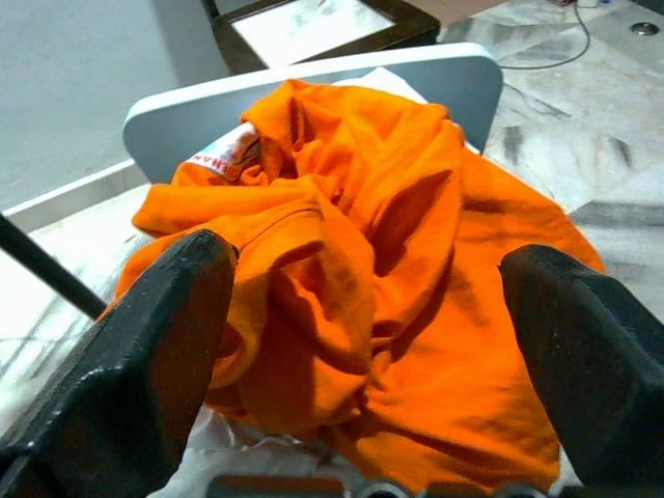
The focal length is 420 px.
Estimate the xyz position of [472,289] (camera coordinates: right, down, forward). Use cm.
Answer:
(7.6, 2.2, 22.7)

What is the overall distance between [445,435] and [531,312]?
0.421 ft

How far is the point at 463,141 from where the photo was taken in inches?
10.07

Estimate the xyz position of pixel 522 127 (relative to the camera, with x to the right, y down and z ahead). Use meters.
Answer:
(0.557, -0.365, 1.223)

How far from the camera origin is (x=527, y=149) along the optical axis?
1167 millimetres

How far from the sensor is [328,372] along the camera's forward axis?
0.20m

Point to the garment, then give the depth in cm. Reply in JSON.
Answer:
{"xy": [362, 258], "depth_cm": 21.4}

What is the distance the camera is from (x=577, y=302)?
7.3 centimetres

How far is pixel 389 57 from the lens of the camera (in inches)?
15.63

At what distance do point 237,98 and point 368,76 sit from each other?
0.13m

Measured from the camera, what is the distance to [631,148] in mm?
1124

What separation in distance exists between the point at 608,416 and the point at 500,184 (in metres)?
0.20

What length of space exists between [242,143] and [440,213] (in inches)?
5.46

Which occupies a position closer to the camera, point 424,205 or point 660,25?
point 424,205

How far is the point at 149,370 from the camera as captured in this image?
2.33 inches

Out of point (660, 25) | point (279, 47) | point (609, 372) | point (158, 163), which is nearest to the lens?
point (609, 372)

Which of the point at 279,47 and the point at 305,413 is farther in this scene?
the point at 279,47

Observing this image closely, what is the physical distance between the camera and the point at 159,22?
1.02 meters
